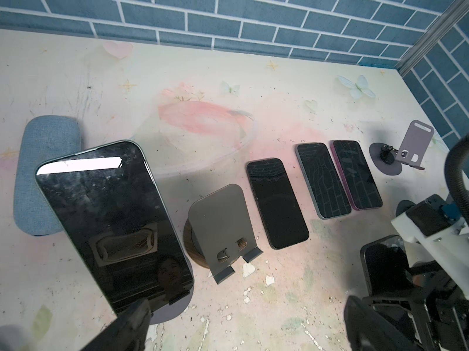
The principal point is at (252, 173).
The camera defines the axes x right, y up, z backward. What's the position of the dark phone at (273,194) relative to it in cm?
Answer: (4.9, -0.5, -34.1)
